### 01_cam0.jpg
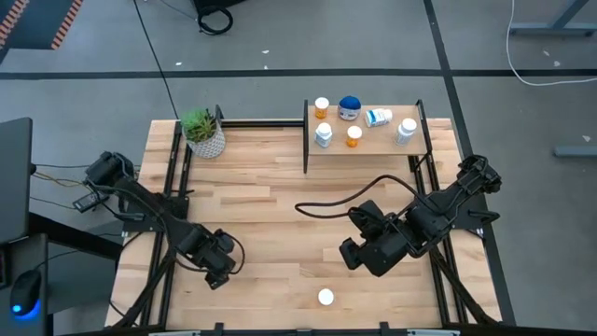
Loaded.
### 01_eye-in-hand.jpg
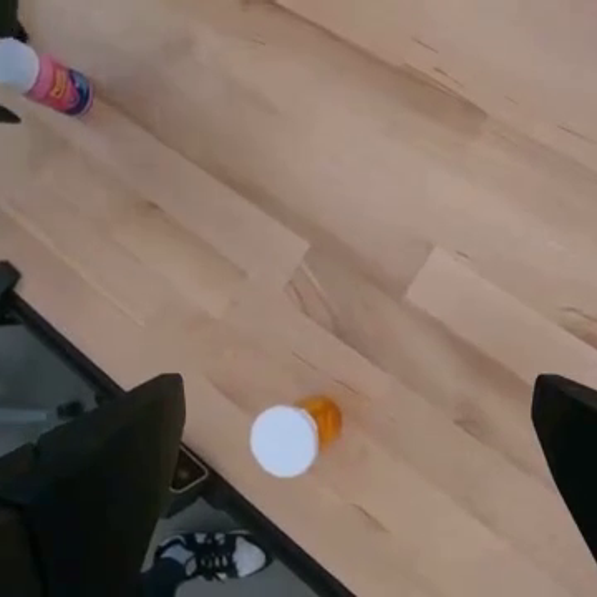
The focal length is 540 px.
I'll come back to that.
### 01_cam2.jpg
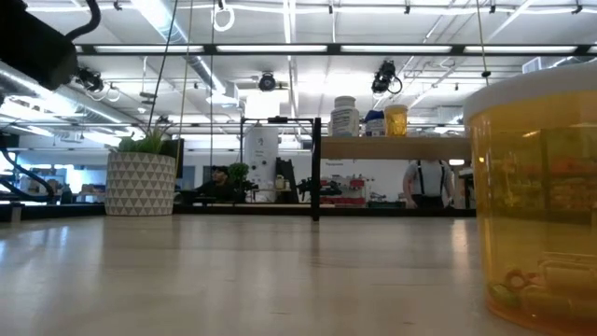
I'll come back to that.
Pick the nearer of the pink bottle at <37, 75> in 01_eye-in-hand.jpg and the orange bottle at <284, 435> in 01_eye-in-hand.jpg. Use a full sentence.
In the depth comparison of the pink bottle at <37, 75> in 01_eye-in-hand.jpg and the orange bottle at <284, 435> in 01_eye-in-hand.jpg, the closer one is the orange bottle.
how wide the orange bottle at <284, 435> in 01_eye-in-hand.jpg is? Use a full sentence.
The width of the orange bottle at <284, 435> in 01_eye-in-hand.jpg is 4.2 cm.
